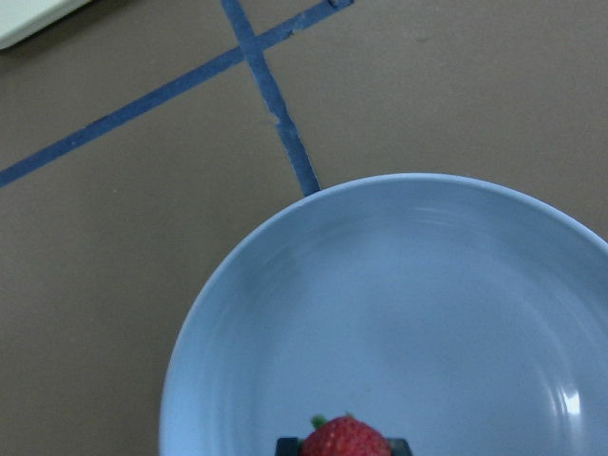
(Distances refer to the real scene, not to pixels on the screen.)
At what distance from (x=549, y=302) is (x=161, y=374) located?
0.18m

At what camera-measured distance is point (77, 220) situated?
0.24 m

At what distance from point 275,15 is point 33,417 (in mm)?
246

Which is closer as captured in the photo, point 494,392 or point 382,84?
point 494,392

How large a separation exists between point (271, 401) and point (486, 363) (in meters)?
0.09

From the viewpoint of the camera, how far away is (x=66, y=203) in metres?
0.24

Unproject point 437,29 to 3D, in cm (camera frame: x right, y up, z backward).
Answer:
(6.5, 9.7, -21.6)

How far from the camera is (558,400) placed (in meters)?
0.17

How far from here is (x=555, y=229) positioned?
6.67 inches

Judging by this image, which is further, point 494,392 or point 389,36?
point 389,36

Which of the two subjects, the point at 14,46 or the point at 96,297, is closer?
the point at 96,297

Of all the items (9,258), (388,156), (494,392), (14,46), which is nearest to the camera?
(494,392)

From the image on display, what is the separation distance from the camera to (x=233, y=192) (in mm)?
224

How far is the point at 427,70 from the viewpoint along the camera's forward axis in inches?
8.40

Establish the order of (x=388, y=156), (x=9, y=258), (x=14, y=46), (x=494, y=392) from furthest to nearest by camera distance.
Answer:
(x=14, y=46)
(x=9, y=258)
(x=388, y=156)
(x=494, y=392)

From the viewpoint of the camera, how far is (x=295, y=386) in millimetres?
196

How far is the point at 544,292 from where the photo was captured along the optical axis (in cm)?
18.0

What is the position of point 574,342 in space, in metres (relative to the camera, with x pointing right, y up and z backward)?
(0.107, -0.046, -0.175)

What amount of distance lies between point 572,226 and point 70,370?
24.1 cm

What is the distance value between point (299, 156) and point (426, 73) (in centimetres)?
7.3

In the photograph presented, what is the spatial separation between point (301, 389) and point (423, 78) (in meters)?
0.16

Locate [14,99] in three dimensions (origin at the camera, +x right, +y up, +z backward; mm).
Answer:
(-175, 77, -263)

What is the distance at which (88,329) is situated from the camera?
227mm
